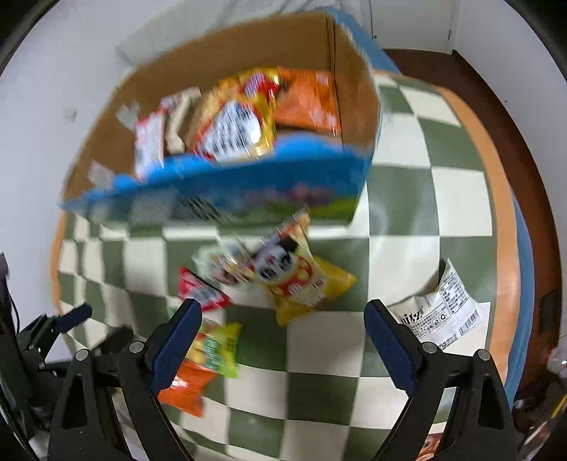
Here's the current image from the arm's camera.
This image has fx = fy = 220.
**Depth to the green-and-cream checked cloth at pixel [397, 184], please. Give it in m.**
0.192

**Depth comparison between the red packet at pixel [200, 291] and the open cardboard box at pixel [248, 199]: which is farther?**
red packet

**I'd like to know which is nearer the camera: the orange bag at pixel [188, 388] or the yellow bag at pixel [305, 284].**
yellow bag

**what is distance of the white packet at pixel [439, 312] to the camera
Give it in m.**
0.166

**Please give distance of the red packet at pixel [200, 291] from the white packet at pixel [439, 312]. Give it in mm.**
250

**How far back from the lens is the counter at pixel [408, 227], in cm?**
18.5

